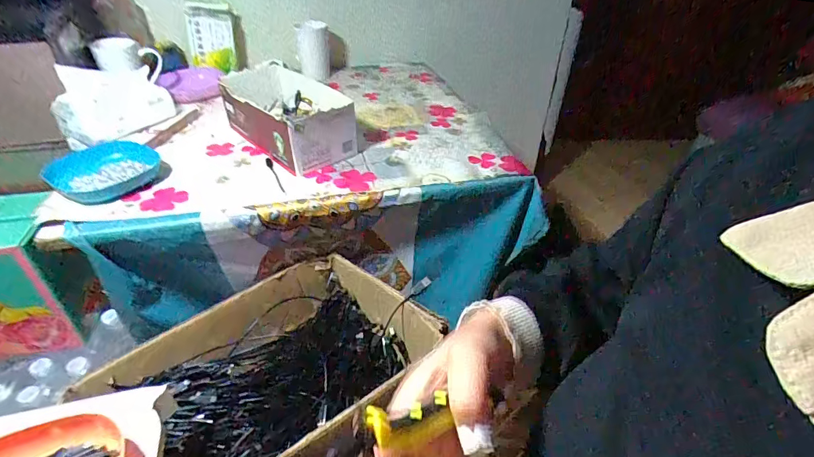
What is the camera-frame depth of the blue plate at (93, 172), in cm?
64.5
